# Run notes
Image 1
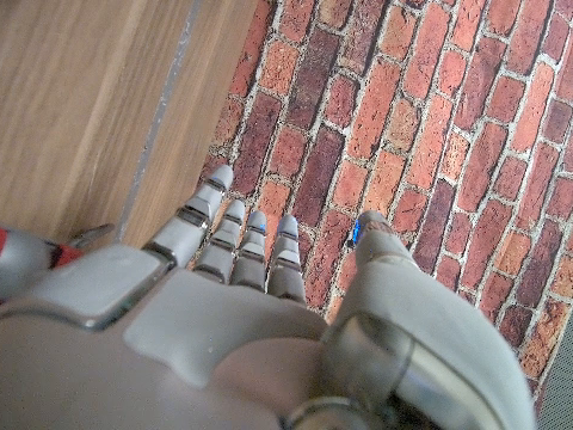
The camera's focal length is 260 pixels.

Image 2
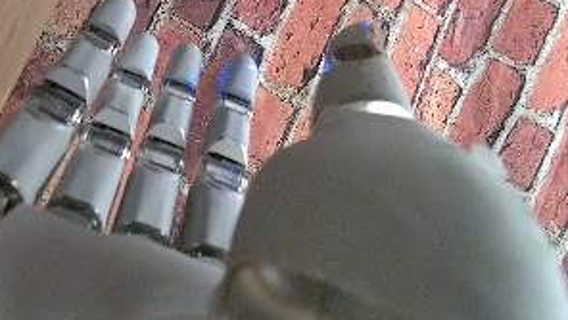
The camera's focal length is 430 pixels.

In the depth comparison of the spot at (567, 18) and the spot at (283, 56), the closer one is the spot at (283, 56).
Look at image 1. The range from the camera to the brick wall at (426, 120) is 0.58 m.
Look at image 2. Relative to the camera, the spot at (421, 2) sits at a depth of 0.61 m.
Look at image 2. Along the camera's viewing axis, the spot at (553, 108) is 0.69 m out.
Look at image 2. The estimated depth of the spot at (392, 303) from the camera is 0.05 m.
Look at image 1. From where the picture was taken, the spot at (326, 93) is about 0.55 m away.
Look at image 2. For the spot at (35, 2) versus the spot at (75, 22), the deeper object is the spot at (75, 22).
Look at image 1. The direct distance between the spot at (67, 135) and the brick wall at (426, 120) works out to 0.62 m.
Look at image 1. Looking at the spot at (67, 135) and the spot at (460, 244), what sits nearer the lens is the spot at (67, 135).
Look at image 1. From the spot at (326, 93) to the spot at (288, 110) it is 0.08 m.
